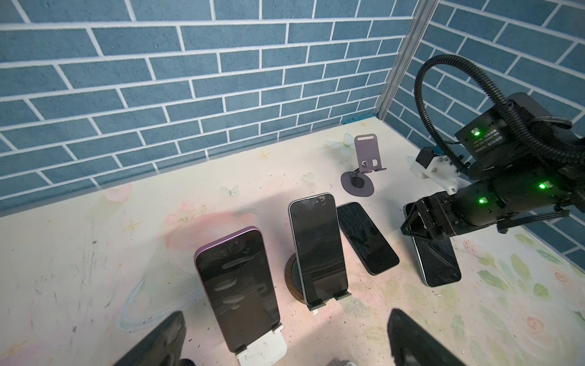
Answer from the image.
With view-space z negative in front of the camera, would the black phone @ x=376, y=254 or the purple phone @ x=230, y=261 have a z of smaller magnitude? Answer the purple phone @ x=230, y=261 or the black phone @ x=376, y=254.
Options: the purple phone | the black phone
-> the purple phone
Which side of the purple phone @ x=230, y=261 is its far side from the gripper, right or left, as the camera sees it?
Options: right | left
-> left
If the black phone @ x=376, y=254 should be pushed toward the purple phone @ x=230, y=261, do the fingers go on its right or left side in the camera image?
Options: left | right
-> right
